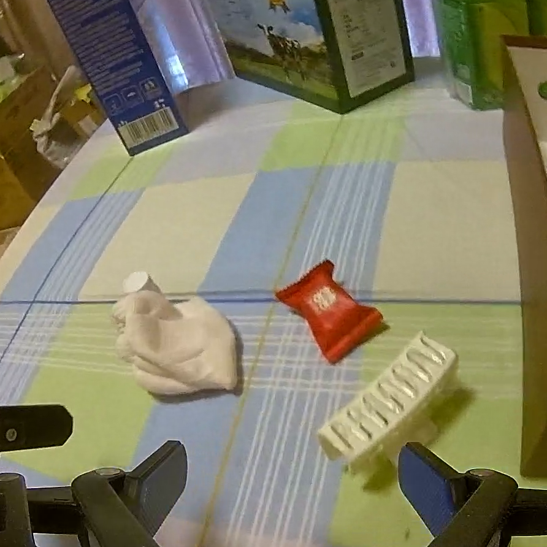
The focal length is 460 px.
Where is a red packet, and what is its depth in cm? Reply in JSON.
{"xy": [342, 324], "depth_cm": 30.8}
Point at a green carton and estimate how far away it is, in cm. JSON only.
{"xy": [471, 30], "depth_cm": 36.8}
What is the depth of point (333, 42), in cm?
42.7
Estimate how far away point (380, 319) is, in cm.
31.0
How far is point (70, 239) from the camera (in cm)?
50.4
